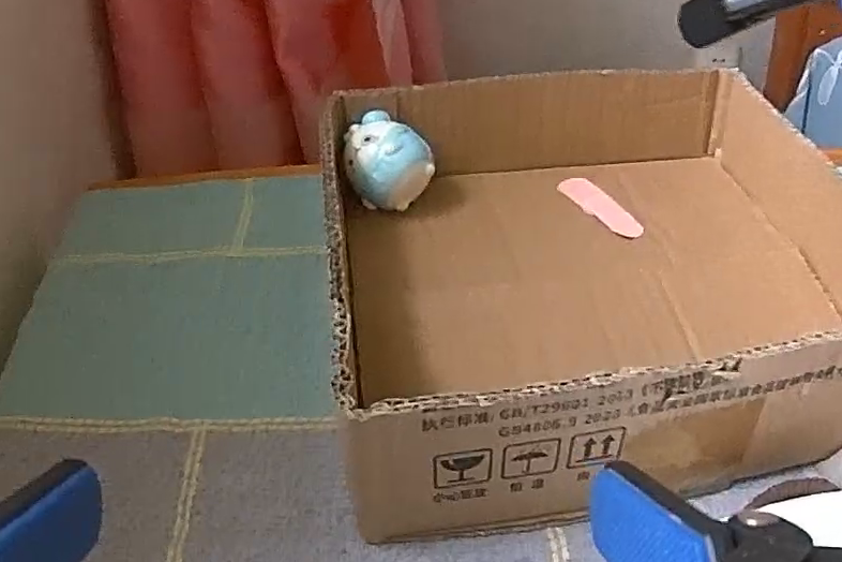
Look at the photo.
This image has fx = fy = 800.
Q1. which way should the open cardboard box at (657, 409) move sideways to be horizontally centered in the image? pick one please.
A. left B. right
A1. A.

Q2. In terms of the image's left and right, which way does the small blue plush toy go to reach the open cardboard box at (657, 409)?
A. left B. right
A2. B.

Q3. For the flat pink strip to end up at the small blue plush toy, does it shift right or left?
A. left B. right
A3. A.

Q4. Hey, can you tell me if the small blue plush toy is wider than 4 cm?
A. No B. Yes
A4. B.

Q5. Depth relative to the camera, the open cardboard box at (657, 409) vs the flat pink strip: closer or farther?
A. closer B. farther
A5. A.

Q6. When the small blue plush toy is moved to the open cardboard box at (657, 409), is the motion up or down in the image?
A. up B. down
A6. B.

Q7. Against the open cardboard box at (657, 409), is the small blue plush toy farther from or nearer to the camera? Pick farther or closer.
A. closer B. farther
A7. B.

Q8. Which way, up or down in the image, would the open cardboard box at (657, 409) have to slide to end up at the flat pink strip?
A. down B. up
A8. B.

